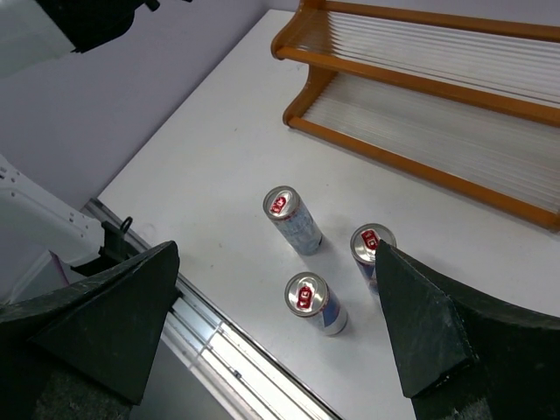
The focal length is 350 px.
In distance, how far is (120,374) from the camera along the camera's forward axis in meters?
0.101

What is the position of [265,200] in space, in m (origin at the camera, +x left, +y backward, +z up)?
(0.030, -0.477, 0.011)

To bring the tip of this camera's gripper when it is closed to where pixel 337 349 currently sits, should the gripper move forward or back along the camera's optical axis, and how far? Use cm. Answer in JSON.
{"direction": "forward", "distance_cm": 32.9}

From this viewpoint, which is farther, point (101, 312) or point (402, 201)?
point (402, 201)

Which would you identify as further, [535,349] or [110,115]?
[110,115]

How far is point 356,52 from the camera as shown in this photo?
61.1 cm

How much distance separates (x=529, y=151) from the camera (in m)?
0.518

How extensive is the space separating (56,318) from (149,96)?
86.0 centimetres

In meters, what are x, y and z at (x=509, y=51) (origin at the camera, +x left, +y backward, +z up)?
(-0.332, -0.507, 0.234)

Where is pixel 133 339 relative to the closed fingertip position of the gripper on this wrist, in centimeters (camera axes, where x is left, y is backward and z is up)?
(4.3, 4.1, -2.3)

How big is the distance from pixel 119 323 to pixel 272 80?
0.789m

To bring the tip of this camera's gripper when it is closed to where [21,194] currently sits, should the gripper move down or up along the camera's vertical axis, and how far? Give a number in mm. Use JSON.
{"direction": "up", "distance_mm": 35}

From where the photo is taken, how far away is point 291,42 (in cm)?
60.1

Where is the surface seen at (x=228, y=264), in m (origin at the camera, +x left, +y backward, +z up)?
(0.102, -0.606, -0.099)

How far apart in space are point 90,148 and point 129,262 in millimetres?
780

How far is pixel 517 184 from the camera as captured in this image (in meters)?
0.500

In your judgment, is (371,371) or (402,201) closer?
(371,371)

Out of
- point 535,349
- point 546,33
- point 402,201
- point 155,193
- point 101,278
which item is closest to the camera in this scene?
point 535,349

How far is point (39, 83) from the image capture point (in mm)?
654

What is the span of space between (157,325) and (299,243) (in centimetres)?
40.0

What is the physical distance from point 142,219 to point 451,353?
0.746 metres

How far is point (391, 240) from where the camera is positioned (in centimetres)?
39.1

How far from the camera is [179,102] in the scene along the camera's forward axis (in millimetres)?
899

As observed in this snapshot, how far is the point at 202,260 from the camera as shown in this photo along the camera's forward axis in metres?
0.631

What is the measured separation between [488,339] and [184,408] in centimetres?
55.8

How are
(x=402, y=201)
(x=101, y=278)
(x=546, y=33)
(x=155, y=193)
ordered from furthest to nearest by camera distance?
(x=155, y=193)
(x=402, y=201)
(x=546, y=33)
(x=101, y=278)

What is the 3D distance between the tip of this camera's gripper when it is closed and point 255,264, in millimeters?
448
